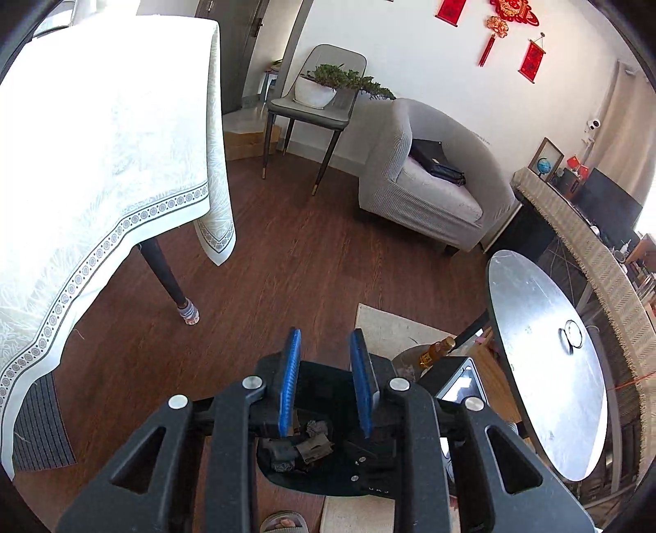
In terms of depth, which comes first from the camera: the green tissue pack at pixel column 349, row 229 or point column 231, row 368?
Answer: no green tissue pack in this image
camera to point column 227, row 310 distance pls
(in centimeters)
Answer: 73.4
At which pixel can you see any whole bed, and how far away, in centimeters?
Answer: no whole bed in this image
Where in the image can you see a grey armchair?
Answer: column 426, row 192
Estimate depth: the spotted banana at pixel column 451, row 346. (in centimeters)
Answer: spotted banana not visible
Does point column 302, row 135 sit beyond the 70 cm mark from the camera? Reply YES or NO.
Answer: YES
